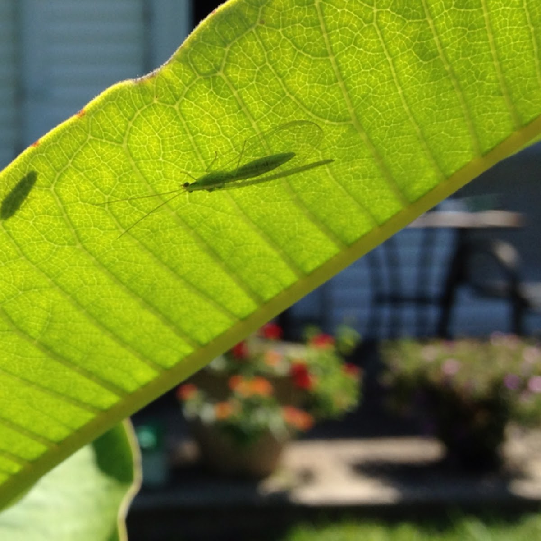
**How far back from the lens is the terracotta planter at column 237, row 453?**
3.81 metres

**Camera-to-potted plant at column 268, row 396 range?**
3.89 metres

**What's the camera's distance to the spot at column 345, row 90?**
1.35 metres

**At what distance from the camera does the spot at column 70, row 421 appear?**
1.47 metres

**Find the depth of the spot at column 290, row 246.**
1.42 metres

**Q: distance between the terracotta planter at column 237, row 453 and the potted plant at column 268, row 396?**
0.21 metres

